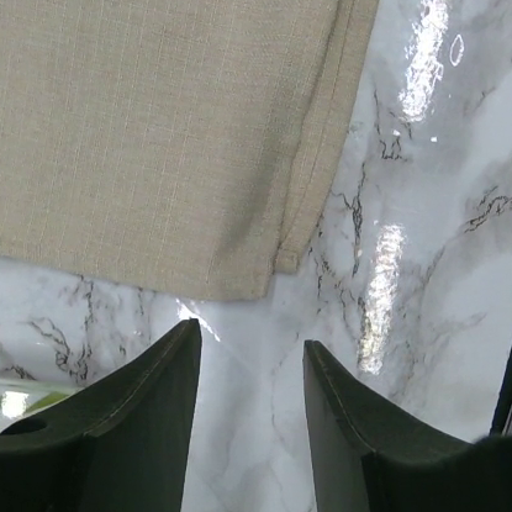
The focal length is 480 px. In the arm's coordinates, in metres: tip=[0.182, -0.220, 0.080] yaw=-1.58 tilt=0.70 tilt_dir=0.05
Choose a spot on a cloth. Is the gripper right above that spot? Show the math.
Cloth: at (146, 137)
Spot straight below the gripper: (259, 306)
Offset right in the image ≈ -0.047 m
Offset up in the image ≈ 0.073 m
Image right, in the arm's axes = (cos(yaw), sin(yaw)) = (cos(-1.58), sin(-1.58)) = (-0.009, -1.000)
Image up, in the arm's axes = (-sin(yaw), cos(yaw)) = (1.000, -0.009)
Move = offset right * image right + offset up * image up = -0.047 * (-0.009, -1.000) + 0.073 * (1.000, -0.009) = (0.073, 0.046) m
Goal = tip + move = (0.182, -0.220) + (0.073, 0.046) = (0.255, -0.174) m
Length of the move = sqrt(0.073^2 + 0.046^2) = 0.086 m
Lined up (within 0.02 m)? 0.086 >= 0.02, so no
